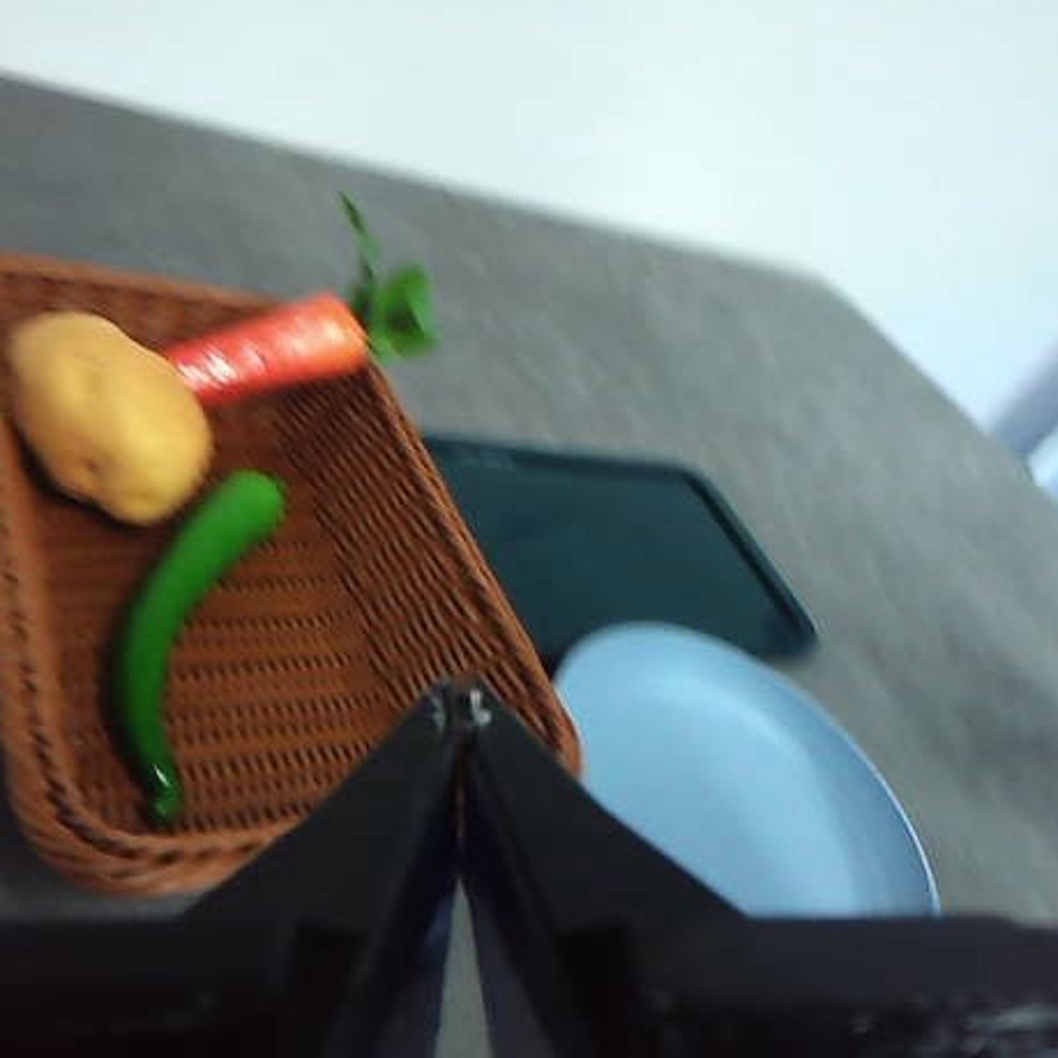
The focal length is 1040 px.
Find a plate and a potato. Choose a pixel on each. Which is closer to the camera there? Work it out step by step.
Plate: pixel (715, 759), depth ≈ 50.8 cm
Potato: pixel (107, 413), depth ≈ 39.2 cm
Comparison: 39.2 < 50.8
Answer: potato
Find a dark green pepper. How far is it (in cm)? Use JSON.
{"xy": [240, 515], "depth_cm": 42.2}
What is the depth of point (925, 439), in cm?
97.4
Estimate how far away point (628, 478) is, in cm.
66.4
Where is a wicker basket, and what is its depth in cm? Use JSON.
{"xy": [374, 598], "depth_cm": 45.4}
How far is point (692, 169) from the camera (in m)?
1.013
